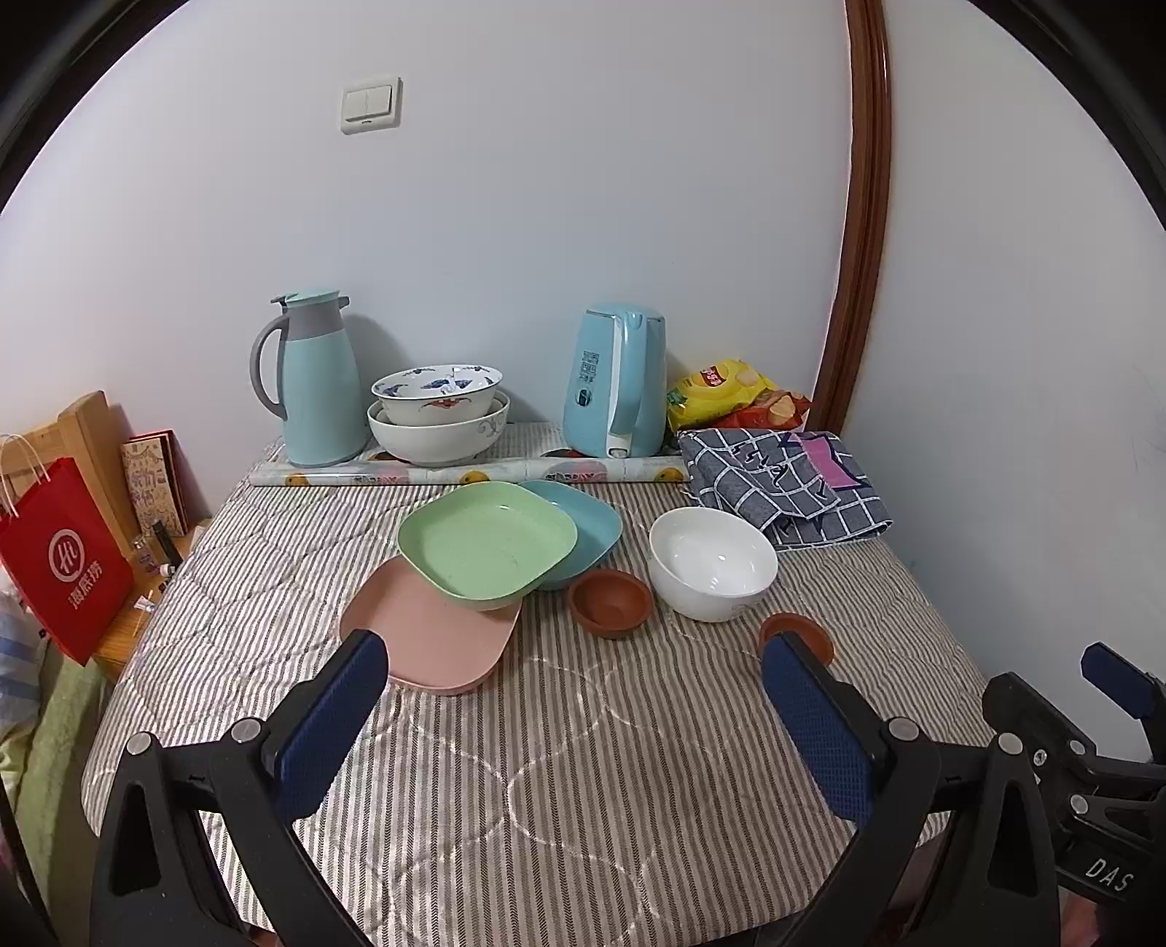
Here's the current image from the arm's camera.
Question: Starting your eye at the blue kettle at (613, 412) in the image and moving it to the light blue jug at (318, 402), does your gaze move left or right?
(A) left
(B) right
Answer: (A) left

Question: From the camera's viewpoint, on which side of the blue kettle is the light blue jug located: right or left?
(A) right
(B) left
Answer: (B) left

